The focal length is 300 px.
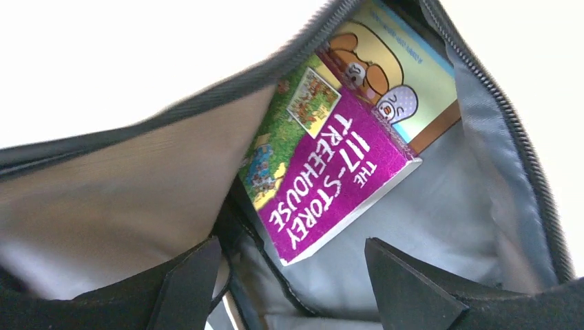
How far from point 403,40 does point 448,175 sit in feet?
0.330

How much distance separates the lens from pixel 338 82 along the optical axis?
208 millimetres

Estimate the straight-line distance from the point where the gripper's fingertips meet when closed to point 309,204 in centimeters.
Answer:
8.1

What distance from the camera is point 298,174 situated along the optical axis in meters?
0.232

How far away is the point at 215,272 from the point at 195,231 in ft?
0.301

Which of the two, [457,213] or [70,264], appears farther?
[457,213]

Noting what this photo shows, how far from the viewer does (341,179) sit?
0.680ft

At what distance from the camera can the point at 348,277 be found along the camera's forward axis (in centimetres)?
23.7

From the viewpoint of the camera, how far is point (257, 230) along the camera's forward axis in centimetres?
30.6

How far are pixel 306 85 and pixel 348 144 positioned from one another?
0.188 feet

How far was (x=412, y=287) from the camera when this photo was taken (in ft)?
0.295

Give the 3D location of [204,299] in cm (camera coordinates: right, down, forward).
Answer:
(-3.7, 5.3, 12.0)

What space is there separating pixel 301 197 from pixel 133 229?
115 mm

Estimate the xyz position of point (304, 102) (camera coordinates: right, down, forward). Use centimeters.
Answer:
(0.6, -5.0, 22.6)

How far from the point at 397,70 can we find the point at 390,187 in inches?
3.38

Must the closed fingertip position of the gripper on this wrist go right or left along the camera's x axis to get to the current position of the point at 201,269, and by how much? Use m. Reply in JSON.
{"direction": "left", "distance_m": 0.035}

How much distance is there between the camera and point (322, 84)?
0.215 meters

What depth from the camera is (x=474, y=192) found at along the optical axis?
17.8 cm

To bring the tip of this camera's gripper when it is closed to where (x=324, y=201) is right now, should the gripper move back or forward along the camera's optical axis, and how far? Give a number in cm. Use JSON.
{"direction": "forward", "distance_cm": 7.2}

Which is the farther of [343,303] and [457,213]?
[343,303]

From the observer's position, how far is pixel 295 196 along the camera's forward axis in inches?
9.28

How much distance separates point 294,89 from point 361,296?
16.9cm

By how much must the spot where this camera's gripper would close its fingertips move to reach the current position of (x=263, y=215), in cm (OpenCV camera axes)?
(-2.7, 0.4, 11.1)

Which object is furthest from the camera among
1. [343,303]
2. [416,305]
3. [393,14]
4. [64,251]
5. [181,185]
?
[343,303]

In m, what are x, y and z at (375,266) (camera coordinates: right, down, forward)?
(0.034, 0.042, 0.128)

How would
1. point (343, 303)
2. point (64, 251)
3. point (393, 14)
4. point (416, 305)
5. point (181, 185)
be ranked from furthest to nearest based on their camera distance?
point (343, 303) > point (393, 14) > point (181, 185) > point (64, 251) > point (416, 305)
